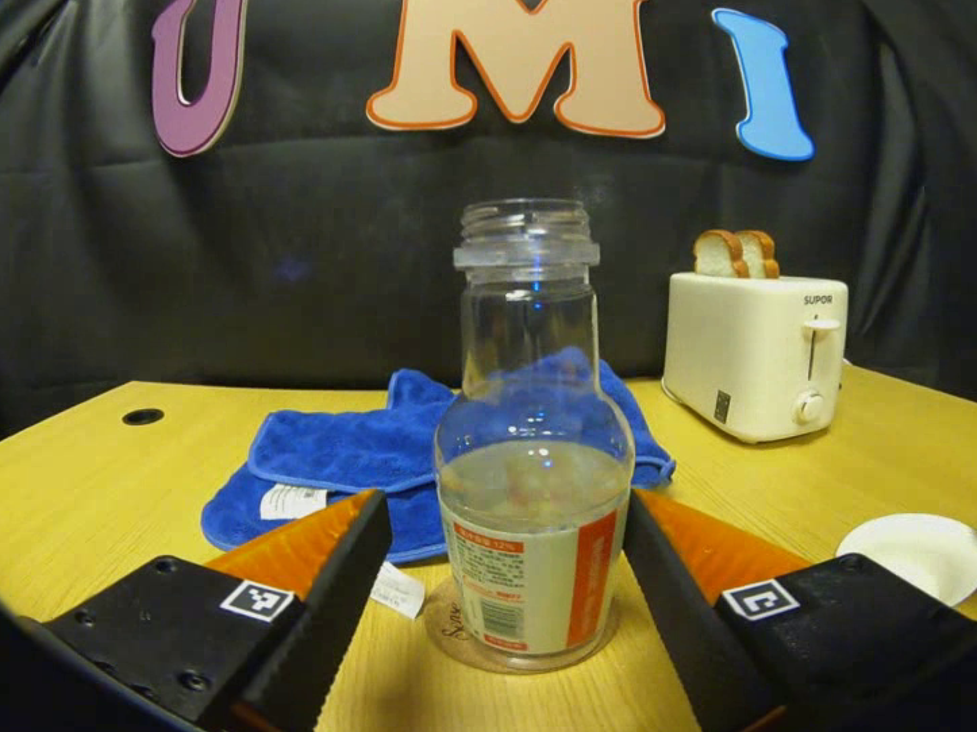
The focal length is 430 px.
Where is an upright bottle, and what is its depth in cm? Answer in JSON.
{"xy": [531, 494], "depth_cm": 9.9}
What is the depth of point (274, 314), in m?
0.454
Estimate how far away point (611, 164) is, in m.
0.460
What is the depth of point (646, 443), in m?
0.264
